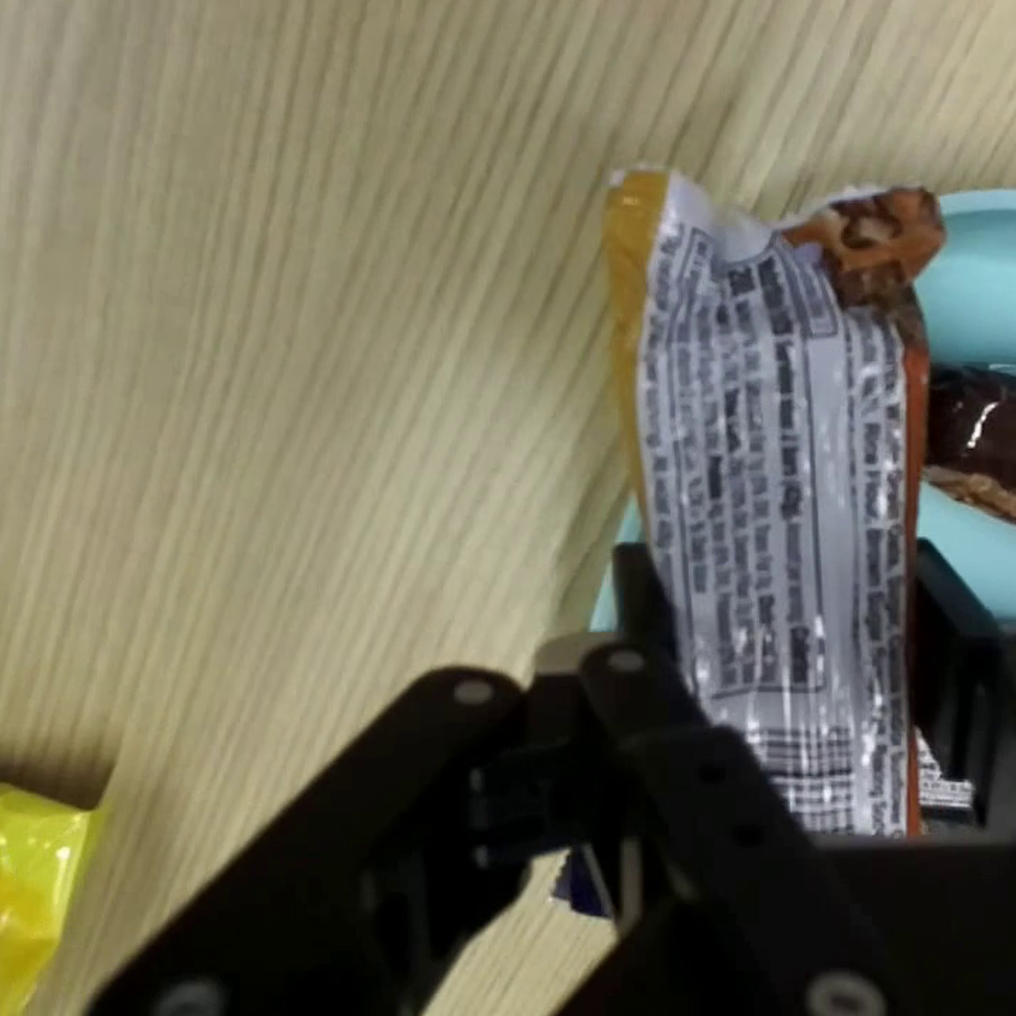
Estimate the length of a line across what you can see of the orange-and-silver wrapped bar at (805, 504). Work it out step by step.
Physical span: about 4.0 cm
Edges: (637, 497), (916, 509)
Span in the image = sqrt((916 - 637)^2 + (509 - 497)^2) = 279 px
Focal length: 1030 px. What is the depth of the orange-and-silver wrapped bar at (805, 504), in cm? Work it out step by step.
Depth = focal length * physical span / span in the image = 1030 * 4.0 / 279 = 14.8 cm
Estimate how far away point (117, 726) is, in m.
0.248
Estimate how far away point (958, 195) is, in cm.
19.9
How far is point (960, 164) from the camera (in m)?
0.208
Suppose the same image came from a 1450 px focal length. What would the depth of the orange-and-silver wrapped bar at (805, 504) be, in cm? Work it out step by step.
Depth = focal length * physical span / span in the image = 1450 * 4.0 / 279 = 20.8 cm
